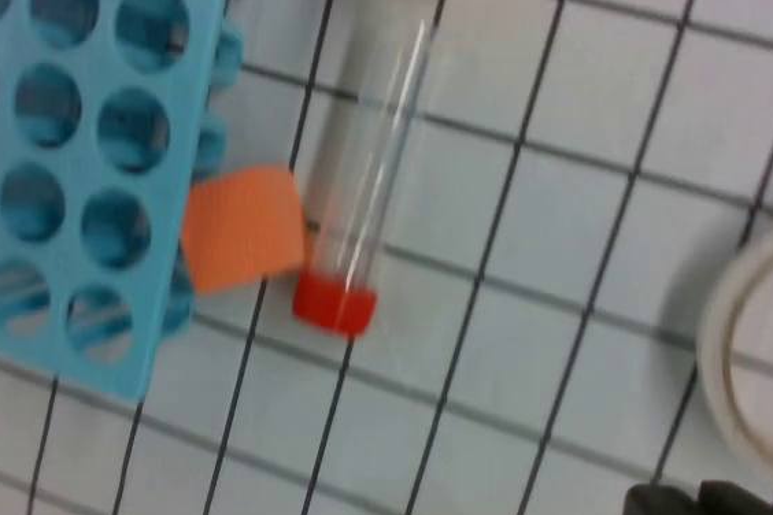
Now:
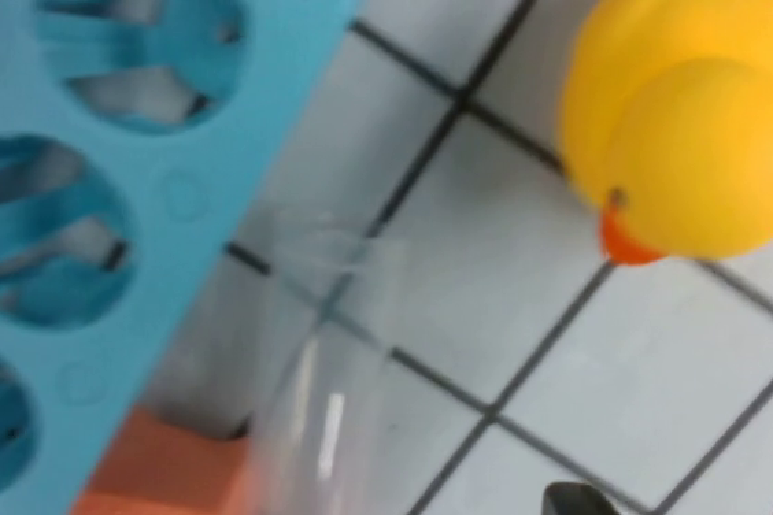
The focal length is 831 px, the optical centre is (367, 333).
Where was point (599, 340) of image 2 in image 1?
[454, 49]
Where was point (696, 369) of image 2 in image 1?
[511, 44]
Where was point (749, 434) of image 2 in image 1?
[555, 71]
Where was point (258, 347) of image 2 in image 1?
[284, 124]
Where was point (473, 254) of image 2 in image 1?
[374, 28]
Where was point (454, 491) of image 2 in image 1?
[410, 169]
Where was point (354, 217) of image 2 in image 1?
[310, 33]
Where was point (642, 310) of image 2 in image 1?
[470, 23]
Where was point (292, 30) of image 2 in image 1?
out of view
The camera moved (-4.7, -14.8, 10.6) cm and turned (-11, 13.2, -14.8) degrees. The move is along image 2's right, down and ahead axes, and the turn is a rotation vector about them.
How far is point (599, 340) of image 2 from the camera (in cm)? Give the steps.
In image 1: (454, 49)
Lens distortion: small
Corrected for the turn = (454, 49) rotated by (11, -13.2, 14.8) degrees = (360, -130)
Shift in y = -130 - 340 = -470 px
Pixels from centre = -130 - 333 = -463 px
Depth = (focal length * move down - pixels from centre * move ahead) / shift = (831 * (-14.8) - (-463) * 10.6) / (-470) = (-12298.8 - (-4907.8)) / (-470) = -7391 / (-470) = 15.7 cm
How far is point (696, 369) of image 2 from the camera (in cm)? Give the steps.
In image 1: (511, 44)
Lens distortion: small
Corrected for the turn = (511, 44) rotated by (11, -13.2, 14.8) degrees = (418, -113)
Shift in y = -113 - 369 = -482 px
Pixels from centre = -113 - 333 = -446 px
Depth = (focal length * move down - pixels from centre * move ahead) / shift = (831 * (-14.8) - (-446) * 10.6) / (-482) = (-12298.8 - (-4727.6)) / (-482) = -7571.2 / (-482) = 15.7 cm
